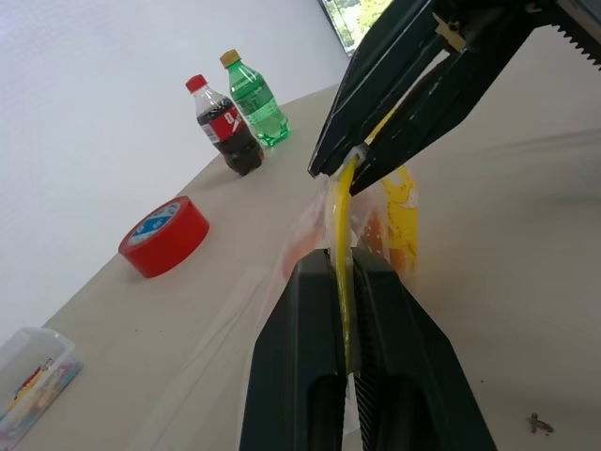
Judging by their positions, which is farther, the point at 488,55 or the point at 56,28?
the point at 56,28

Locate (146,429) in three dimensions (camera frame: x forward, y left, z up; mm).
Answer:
(258, 108, -144)

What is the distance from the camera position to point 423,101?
10.7cm

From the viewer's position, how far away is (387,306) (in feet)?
0.227

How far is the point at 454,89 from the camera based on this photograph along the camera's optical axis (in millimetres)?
107

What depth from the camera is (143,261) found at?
448 millimetres

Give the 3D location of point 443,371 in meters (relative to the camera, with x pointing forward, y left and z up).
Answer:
(0.062, -0.024, -0.025)

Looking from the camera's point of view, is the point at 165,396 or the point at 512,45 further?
the point at 165,396

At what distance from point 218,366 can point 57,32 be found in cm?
70.3

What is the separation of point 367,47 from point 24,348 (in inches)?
21.20

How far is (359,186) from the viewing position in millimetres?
112

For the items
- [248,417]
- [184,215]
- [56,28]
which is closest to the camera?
[248,417]

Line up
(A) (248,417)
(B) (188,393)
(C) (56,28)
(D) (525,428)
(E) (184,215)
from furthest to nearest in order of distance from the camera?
(C) (56,28)
(E) (184,215)
(B) (188,393)
(D) (525,428)
(A) (248,417)

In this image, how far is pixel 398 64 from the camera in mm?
96

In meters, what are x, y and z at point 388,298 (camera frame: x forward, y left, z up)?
(0.071, -0.017, -0.014)

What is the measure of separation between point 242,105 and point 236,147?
7.5cm

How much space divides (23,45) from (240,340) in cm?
67.8

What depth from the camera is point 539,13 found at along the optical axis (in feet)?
0.329

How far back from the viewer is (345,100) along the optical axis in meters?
0.098

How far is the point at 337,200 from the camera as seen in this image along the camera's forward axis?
90mm

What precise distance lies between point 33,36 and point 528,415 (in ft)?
2.769

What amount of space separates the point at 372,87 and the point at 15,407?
416 mm

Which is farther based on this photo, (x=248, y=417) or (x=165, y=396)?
(x=165, y=396)
